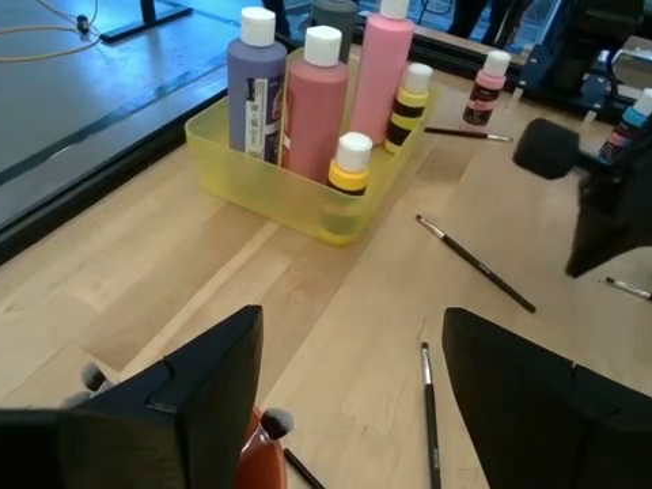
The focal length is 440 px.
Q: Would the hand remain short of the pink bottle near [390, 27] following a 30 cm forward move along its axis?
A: Yes
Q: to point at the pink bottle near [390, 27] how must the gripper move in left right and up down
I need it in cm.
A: 6.8 cm right, 11.4 cm up
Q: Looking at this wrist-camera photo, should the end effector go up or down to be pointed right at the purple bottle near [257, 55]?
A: Up
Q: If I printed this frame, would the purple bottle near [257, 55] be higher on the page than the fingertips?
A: Yes
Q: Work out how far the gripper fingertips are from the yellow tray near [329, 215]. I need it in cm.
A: 27.1 cm
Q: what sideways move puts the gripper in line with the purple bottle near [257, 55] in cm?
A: 5.4 cm left
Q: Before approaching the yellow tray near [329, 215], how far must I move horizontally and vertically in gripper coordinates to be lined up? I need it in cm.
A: 0.4 cm right, 4.6 cm down
